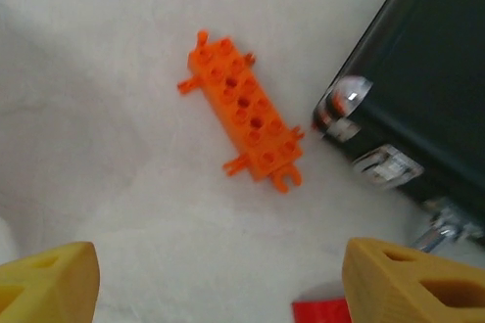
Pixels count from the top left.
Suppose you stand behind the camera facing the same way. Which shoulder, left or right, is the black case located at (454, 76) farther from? left
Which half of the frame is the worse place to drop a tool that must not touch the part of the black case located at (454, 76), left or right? right
